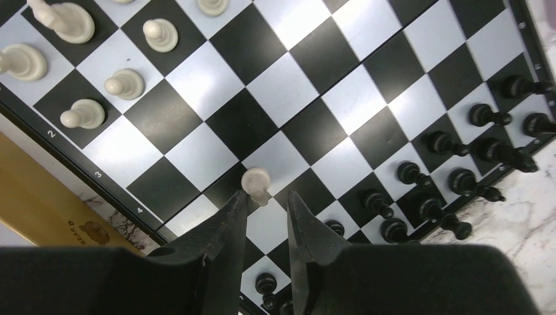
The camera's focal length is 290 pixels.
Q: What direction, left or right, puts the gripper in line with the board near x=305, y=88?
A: Right.
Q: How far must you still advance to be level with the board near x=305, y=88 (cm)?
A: ~6.1 centimeters.
